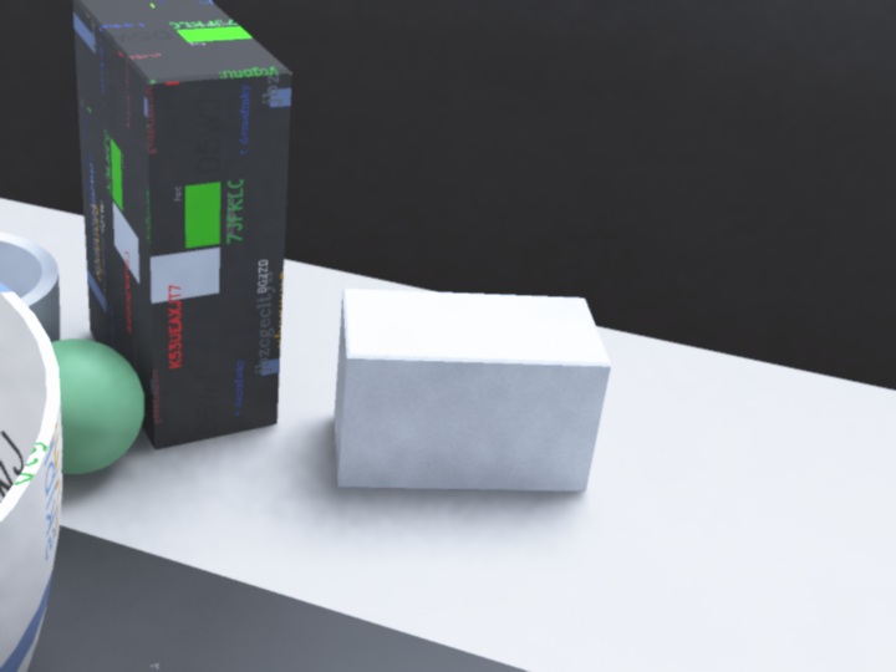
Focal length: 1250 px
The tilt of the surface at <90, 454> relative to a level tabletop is 78 degrees.
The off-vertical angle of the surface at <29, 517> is 1 degree.
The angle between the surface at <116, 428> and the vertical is 6 degrees.
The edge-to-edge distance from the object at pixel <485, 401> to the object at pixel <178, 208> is 0.6 inches.
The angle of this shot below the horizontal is 31 degrees.
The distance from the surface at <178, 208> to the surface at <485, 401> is 3.5 inches.
